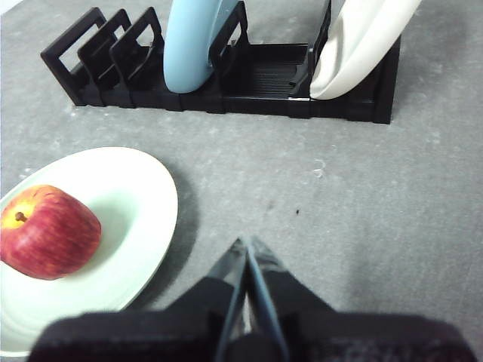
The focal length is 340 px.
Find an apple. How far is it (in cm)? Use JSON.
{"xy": [50, 231], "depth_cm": 24.7}
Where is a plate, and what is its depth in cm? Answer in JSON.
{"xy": [123, 184], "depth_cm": 34.9}
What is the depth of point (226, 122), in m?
0.384
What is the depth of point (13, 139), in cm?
44.5
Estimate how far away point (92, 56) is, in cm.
41.9
